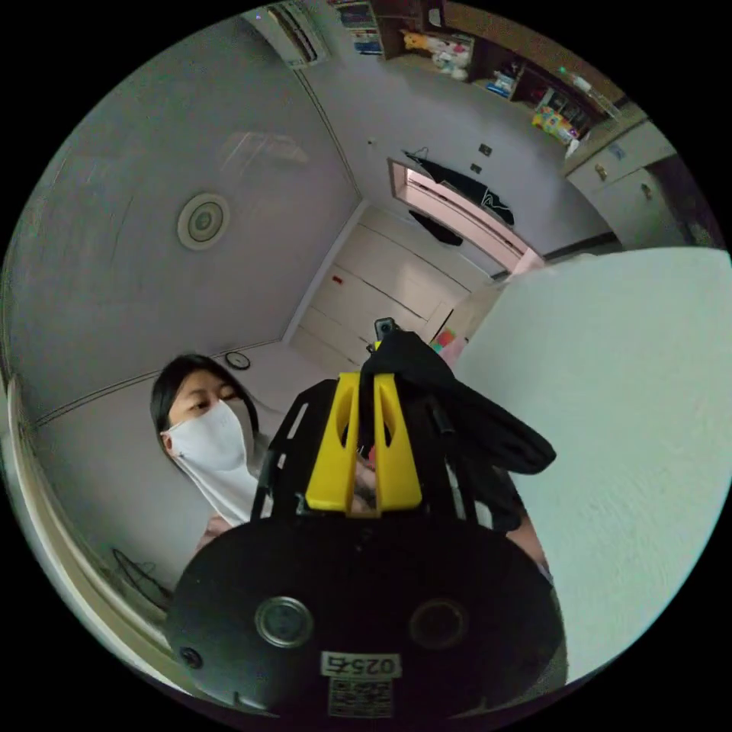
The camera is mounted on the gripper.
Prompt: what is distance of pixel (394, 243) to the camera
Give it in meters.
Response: Roughly 3.14 m

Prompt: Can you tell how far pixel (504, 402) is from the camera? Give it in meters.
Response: Roughly 0.43 m

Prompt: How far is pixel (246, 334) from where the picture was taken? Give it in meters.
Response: Roughly 2.93 m

